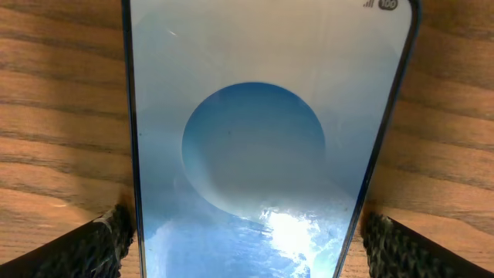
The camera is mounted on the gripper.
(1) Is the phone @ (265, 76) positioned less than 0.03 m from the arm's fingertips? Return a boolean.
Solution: False
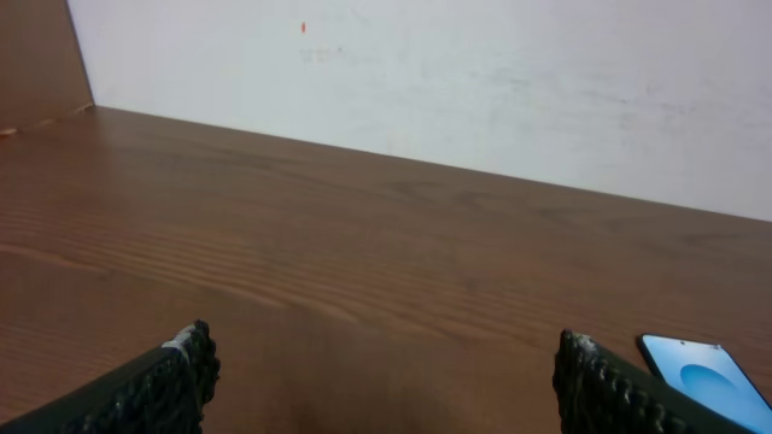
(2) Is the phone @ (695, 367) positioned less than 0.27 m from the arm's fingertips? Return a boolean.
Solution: False
